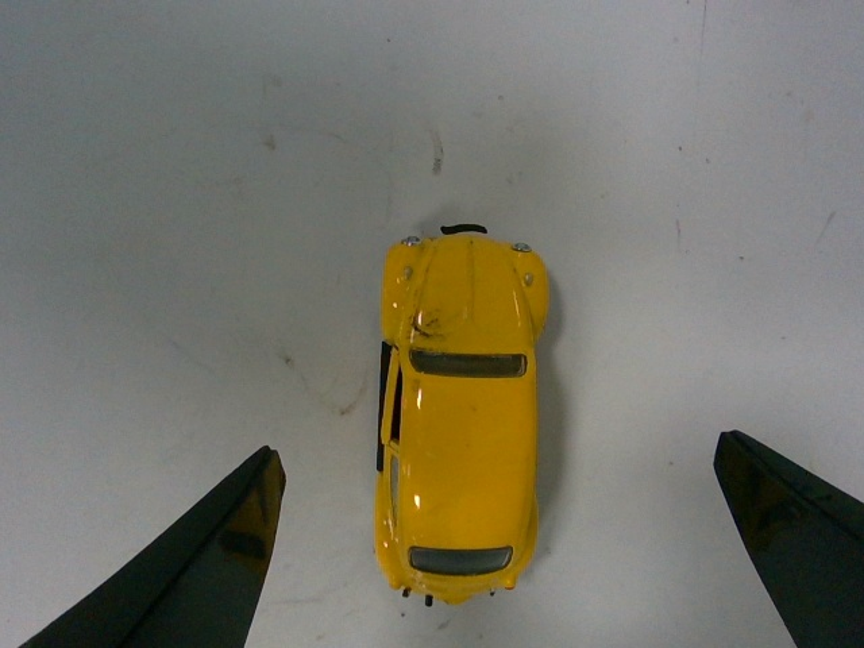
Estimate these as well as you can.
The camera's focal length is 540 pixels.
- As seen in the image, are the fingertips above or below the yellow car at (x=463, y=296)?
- below
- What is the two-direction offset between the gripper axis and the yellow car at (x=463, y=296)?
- left: 0.0 cm, up: 0.8 cm
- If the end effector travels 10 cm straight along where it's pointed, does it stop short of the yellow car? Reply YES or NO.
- NO
